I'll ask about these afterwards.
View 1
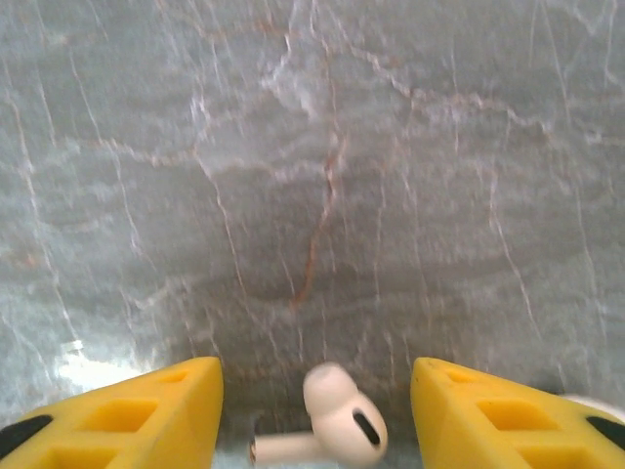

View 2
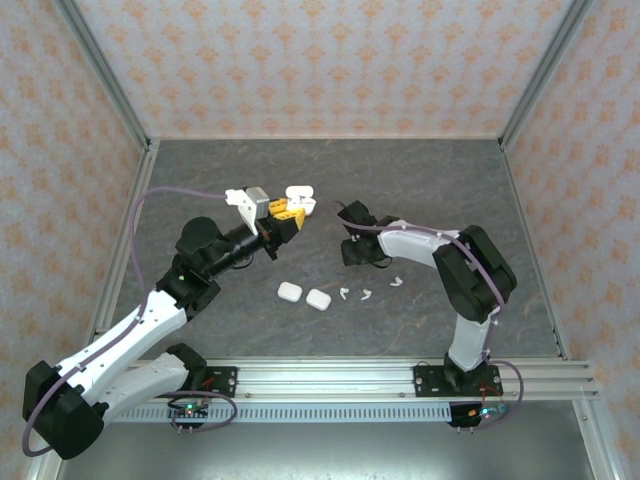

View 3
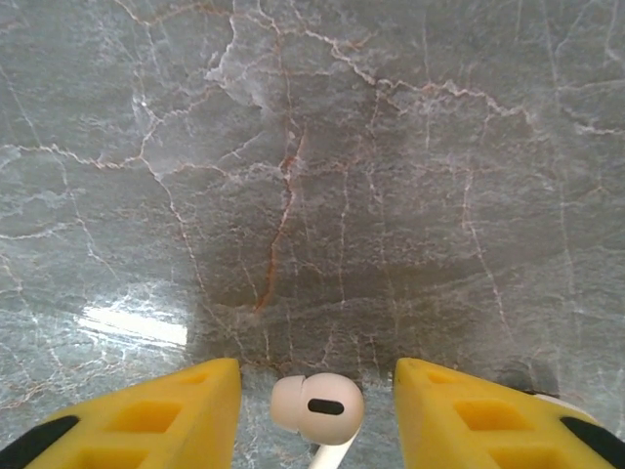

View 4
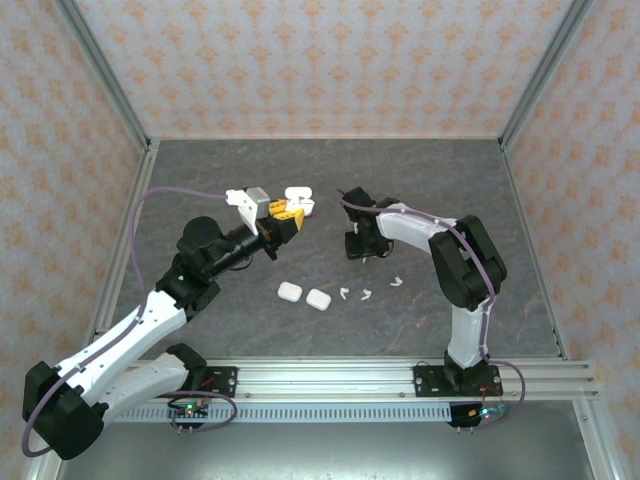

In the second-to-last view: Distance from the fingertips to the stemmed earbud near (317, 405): 0.009 m.
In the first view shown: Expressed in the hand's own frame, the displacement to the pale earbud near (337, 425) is 0.004 m right, 0.002 m down and 0.012 m back.
